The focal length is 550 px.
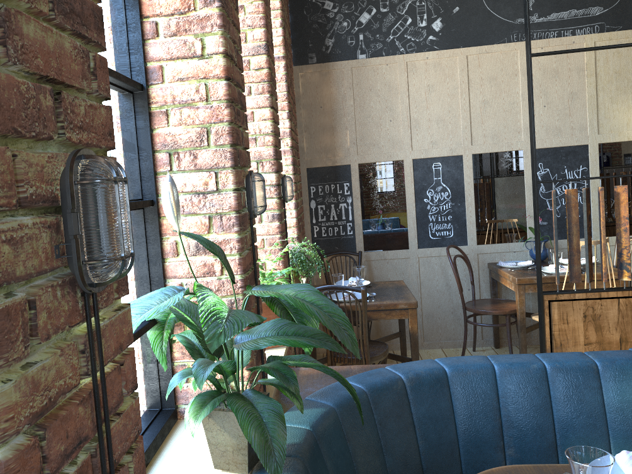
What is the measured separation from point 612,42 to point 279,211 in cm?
343

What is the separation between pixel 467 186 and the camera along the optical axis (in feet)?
15.7

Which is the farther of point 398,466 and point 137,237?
point 398,466

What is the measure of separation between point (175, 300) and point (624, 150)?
15.1 ft

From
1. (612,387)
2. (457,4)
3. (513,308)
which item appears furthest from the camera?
(457,4)

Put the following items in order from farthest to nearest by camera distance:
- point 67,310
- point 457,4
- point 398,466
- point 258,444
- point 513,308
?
1. point 457,4
2. point 513,308
3. point 398,466
4. point 258,444
5. point 67,310

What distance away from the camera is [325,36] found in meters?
4.72

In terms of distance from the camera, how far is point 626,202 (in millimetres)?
3038

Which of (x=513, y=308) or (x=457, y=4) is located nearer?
(x=513, y=308)

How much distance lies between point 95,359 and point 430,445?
162 centimetres

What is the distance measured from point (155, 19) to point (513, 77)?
380 centimetres

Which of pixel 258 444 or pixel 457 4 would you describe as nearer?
pixel 258 444

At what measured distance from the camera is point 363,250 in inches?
192

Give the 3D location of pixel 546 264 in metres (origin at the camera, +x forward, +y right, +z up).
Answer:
(4.57, 1.80, -0.21)

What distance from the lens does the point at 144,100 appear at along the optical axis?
159 cm

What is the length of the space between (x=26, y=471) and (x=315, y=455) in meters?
1.17

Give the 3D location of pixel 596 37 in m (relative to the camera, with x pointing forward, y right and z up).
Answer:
(4.64, 2.24, 1.60)

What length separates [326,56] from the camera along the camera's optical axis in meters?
4.74

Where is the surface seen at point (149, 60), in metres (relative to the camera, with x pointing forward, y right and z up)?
(1.59, -0.49, 0.52)

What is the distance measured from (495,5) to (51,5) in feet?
15.6

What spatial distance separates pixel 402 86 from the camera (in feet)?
15.5

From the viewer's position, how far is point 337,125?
478 centimetres

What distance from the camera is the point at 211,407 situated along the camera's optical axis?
125 centimetres
